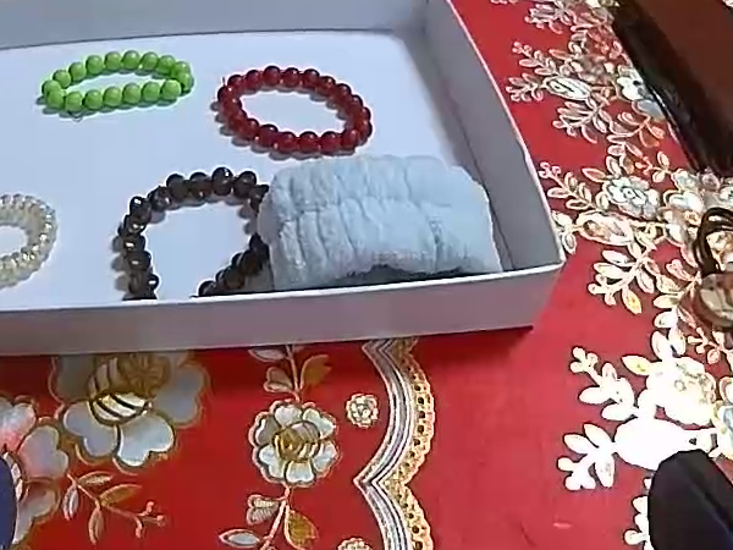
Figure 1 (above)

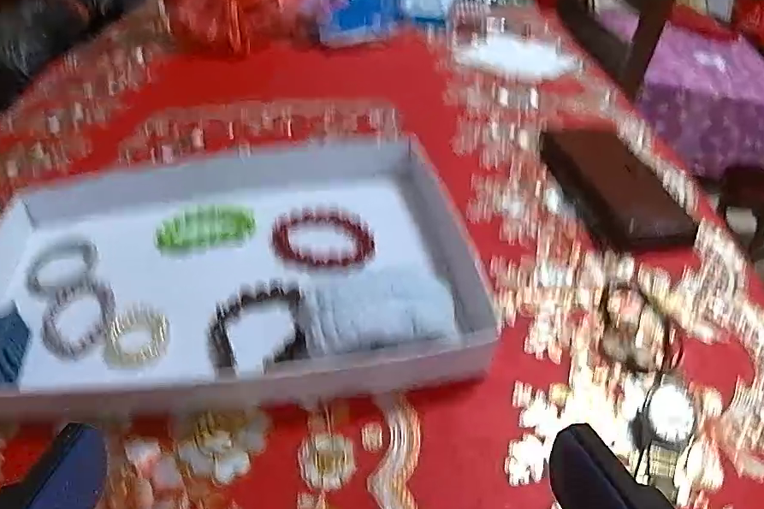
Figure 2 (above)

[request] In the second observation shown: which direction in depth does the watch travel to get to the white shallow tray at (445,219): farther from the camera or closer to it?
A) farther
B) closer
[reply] A) farther
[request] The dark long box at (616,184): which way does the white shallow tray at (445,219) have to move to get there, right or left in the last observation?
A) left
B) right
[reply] B) right
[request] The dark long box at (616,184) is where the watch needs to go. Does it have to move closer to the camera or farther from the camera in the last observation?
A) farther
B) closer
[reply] A) farther
